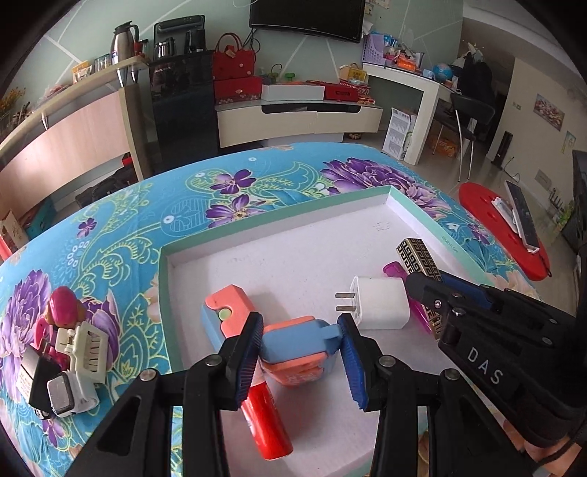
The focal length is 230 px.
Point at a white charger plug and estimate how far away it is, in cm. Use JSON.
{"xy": [378, 308], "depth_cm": 15.8}
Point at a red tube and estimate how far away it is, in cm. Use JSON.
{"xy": [270, 422], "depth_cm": 10.0}
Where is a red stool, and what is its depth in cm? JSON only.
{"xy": [477, 198], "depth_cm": 37.4}
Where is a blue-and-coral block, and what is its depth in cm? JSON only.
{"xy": [294, 339], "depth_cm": 10.0}
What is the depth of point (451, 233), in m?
0.26
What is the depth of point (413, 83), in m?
1.11
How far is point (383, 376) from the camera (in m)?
0.07
